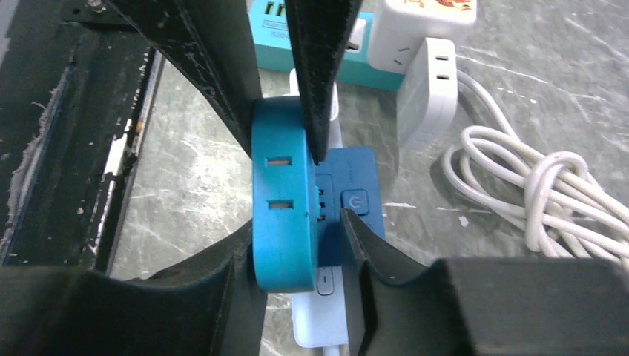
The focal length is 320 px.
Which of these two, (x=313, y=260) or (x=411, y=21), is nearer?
(x=313, y=260)

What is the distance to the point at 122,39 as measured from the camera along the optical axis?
0.283 m

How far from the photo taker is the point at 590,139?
0.875 feet

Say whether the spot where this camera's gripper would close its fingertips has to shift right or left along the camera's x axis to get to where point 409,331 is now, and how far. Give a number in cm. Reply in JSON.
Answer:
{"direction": "right", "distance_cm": 1.9}

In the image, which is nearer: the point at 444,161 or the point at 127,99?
the point at 444,161

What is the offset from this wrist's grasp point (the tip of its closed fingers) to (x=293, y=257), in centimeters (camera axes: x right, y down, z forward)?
(-0.2, 0.4, -6.0)

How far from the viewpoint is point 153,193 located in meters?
0.245

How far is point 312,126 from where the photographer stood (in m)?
0.096

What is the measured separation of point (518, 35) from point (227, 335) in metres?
0.349

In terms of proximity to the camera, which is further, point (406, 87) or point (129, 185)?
point (129, 185)

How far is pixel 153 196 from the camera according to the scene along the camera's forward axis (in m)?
0.245

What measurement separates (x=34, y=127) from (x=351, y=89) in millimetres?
257

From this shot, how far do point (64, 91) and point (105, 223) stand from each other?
0.121 metres

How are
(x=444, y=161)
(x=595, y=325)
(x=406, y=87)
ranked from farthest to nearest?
(x=444, y=161) > (x=406, y=87) > (x=595, y=325)

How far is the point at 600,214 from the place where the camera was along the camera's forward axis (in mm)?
213

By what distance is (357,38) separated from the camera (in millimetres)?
254

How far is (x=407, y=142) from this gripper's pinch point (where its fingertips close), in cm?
10.0

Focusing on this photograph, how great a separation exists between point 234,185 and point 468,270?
0.755ft

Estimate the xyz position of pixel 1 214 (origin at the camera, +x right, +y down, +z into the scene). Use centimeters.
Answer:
(-23.2, 2.8, 23.2)

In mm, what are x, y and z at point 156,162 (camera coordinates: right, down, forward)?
(-130, -11, 253)

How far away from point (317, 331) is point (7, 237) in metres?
0.231

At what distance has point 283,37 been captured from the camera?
253 mm

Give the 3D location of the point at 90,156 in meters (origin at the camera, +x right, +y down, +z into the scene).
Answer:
(-0.181, -0.016, 0.252)

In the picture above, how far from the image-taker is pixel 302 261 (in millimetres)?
90

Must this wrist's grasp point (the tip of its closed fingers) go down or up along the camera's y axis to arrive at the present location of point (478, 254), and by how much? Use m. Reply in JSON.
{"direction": "down", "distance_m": 0.039}

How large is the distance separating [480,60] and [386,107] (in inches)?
3.98

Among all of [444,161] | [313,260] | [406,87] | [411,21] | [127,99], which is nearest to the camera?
[313,260]
